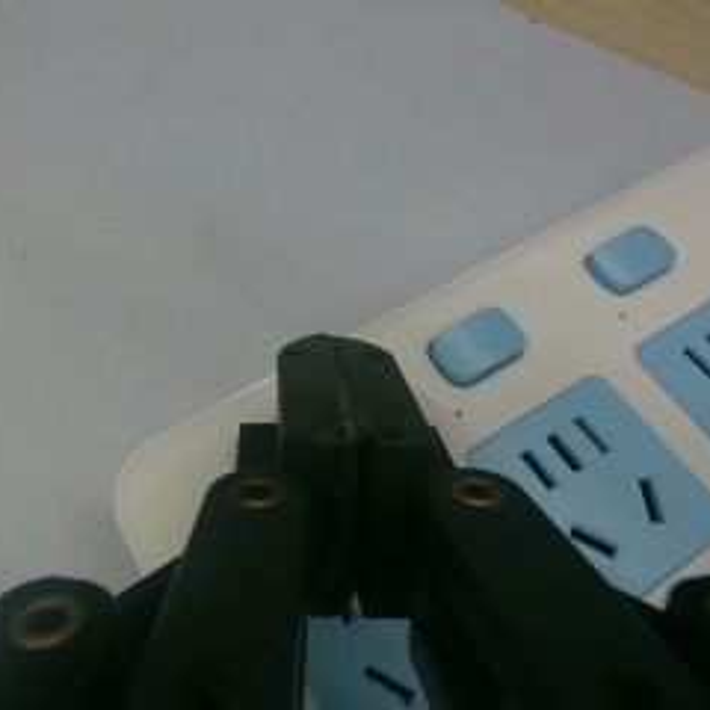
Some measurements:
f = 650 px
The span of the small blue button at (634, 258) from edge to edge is 1.0 cm.
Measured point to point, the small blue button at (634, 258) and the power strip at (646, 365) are 2.4 cm apart.
